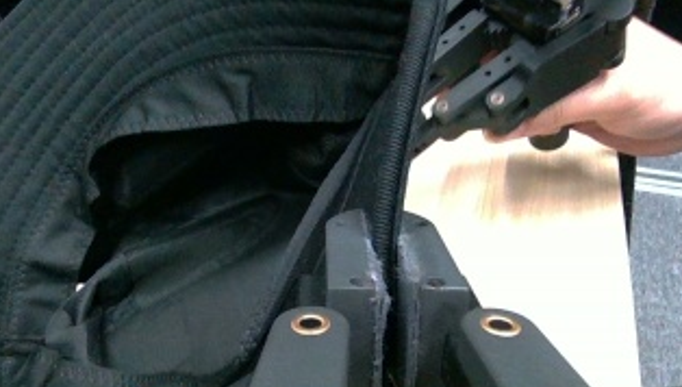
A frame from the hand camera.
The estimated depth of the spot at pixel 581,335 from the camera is 22.5 cm.
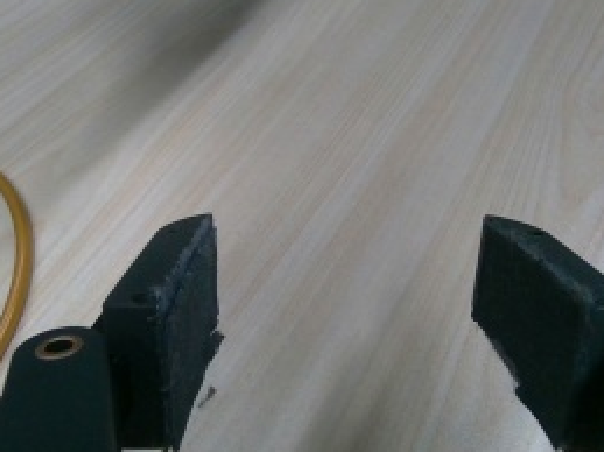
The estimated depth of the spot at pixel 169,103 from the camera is 22.1 cm.
